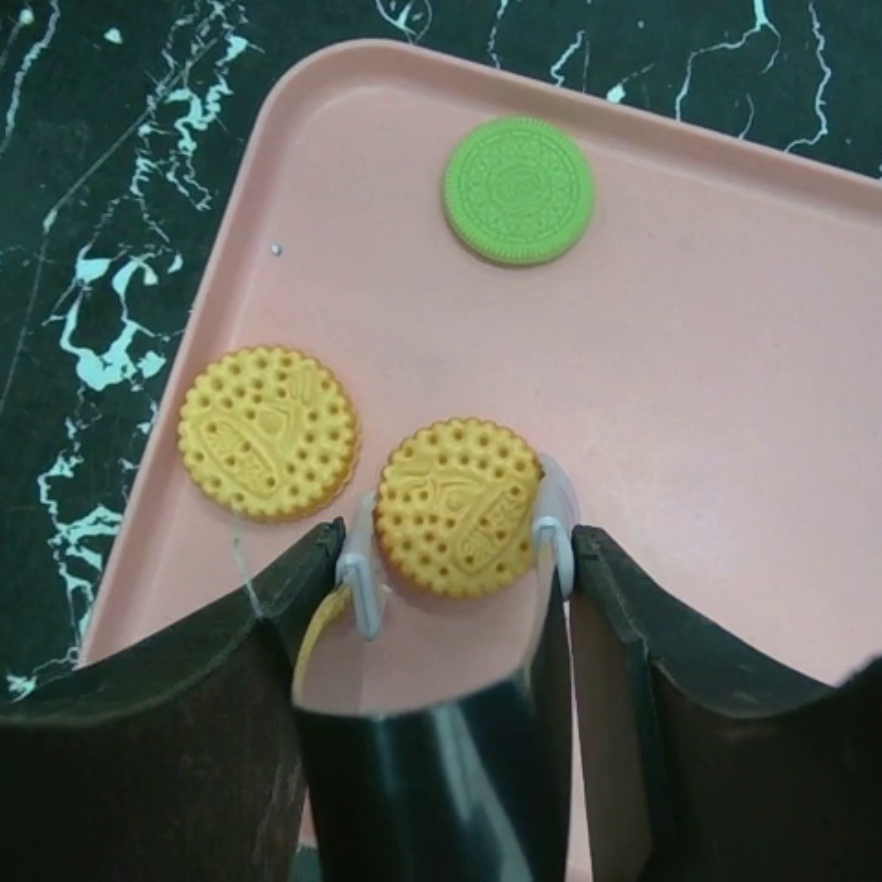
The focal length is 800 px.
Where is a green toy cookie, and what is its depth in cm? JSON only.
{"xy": [517, 175], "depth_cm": 23.3}
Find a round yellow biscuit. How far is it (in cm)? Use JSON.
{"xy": [267, 418], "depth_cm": 21.6}
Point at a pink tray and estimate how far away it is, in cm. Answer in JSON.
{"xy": [809, 353], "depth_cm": 23.9}
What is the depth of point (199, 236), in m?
0.235
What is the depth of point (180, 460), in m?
0.223
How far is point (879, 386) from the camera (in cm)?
23.9
